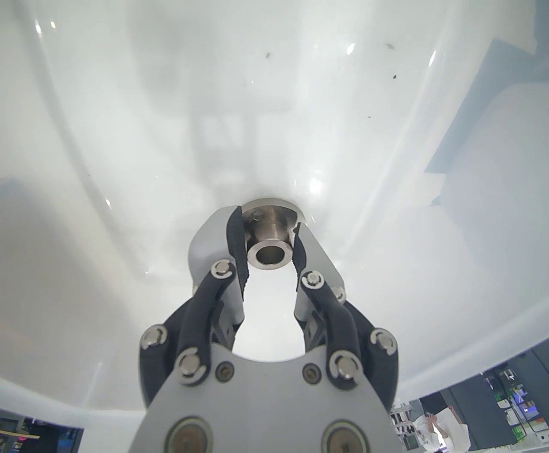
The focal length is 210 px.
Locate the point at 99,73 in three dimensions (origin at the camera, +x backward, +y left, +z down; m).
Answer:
(-0.081, 0.072, -0.066)

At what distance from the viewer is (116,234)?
0.449ft

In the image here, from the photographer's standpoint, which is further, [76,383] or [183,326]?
[76,383]

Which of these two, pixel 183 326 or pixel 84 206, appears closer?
pixel 183 326

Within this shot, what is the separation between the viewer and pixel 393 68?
8.9 cm

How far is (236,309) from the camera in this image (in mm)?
93

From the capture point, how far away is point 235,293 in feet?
0.295

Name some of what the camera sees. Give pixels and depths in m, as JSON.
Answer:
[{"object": "metal bushing", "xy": [266, 255], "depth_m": 0.137}]

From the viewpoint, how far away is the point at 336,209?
140 millimetres

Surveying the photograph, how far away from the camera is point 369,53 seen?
0.085 metres

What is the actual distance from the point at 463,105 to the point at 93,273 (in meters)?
0.275

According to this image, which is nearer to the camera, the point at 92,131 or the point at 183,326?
the point at 183,326

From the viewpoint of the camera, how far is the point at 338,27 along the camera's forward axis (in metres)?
0.078

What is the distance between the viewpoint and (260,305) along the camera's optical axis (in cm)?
21.3

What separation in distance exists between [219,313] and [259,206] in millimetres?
67

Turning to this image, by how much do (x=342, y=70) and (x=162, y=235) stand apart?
0.463 ft

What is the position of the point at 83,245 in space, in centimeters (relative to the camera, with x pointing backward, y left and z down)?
(-14.1, 13.3, 1.2)
